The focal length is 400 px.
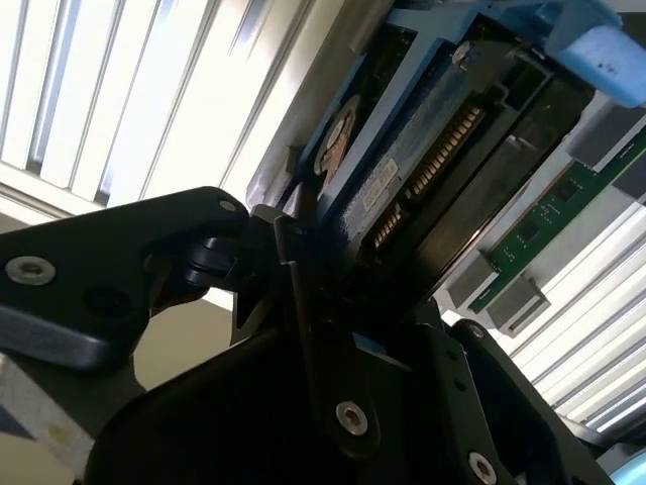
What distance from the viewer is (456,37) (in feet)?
0.328

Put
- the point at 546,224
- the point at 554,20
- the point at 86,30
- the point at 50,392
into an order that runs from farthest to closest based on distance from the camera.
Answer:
the point at 546,224
the point at 86,30
the point at 554,20
the point at 50,392

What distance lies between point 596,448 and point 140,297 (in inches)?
18.08

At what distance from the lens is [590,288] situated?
0.279m

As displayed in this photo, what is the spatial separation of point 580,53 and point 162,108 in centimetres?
20.3

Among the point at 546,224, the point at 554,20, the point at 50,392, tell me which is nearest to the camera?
the point at 50,392

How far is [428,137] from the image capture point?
10.0 centimetres

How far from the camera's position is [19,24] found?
0.200m

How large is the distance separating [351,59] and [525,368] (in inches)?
10.86

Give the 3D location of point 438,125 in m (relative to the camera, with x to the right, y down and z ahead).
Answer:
(0.029, -0.028, 0.098)

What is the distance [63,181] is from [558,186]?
11.61 inches

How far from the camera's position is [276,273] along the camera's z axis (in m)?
0.102

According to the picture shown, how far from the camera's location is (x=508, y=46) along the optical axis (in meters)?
0.087

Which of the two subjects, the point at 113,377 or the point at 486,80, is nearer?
the point at 113,377

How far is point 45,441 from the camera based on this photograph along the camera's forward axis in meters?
0.060

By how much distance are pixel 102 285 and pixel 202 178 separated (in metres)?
0.180

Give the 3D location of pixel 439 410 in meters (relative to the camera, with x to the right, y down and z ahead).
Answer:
(0.023, 0.033, 0.078)

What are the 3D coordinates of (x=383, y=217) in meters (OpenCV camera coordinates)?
(0.016, -0.006, 0.107)

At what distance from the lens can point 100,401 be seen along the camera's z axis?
6.1 centimetres

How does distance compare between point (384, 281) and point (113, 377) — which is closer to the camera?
point (113, 377)

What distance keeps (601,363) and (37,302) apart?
0.384m

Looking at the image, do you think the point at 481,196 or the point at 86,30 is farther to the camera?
the point at 86,30

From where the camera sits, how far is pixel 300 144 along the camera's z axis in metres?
0.221
